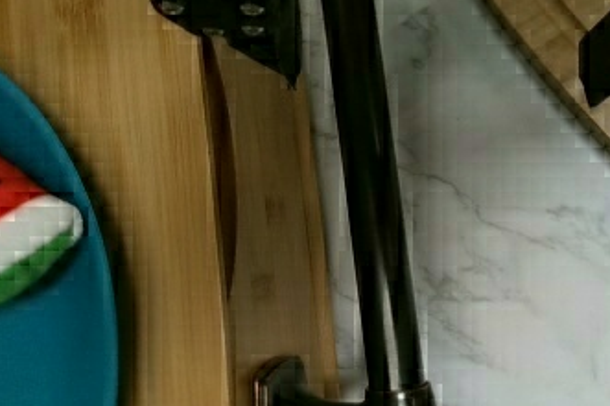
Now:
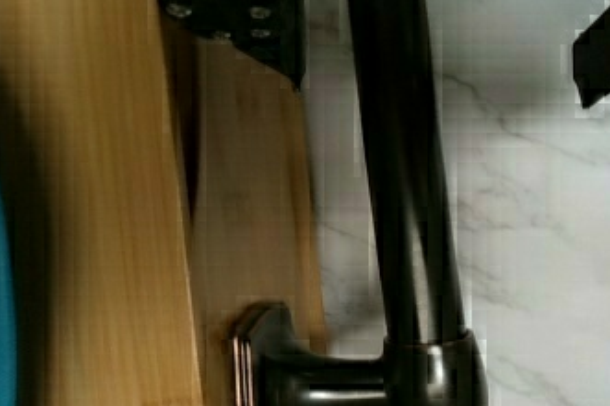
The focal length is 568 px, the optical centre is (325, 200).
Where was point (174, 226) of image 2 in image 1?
[215, 303]
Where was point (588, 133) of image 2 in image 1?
[548, 223]
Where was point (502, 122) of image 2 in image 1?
[477, 213]
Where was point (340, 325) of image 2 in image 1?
[352, 378]
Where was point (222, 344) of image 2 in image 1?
[248, 384]
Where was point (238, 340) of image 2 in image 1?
[258, 382]
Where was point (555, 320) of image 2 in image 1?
[527, 378]
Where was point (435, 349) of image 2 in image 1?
[400, 395]
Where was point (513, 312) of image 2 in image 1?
[492, 371]
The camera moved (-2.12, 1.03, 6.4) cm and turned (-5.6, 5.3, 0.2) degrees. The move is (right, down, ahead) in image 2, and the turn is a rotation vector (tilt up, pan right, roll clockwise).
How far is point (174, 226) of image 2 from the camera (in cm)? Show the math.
Same point in image 1: (215, 303)
Lens distortion: small
Without the rotation = (215, 303) rotated by (5.6, -5.3, -0.2) degrees = (161, 249)
Parallax in y = 249 − 226 = 23 px
Pixels from centre = 249 − 200 = 49 px
Depth = (focal length × move down − pixels from centre × move ahead) / parallax = (568 × 1.03 − 49 × 6.4) / 23 = (585.04 − 313.6) / 23 = 271.44 / 23 = 11.8 cm
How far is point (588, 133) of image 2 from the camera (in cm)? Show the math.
Same point in image 1: (548, 223)
Lens distortion: small
Without the rotation = (548, 223) rotated by (5.6, -5.3, -0.2) degrees = (489, 167)
Parallax in x = 489 − 588 = -99 px
Pixels from centre = 489 − 325 = 164 px
Depth = (focal length × move right − pixels from centre × move ahead) / parallax = (568 × (-2.12) − 164 × 6.4) / (-99) = (-1204.16 − 1049.6) / (-99) = -2253.76 / (-99) = 22.8 cm
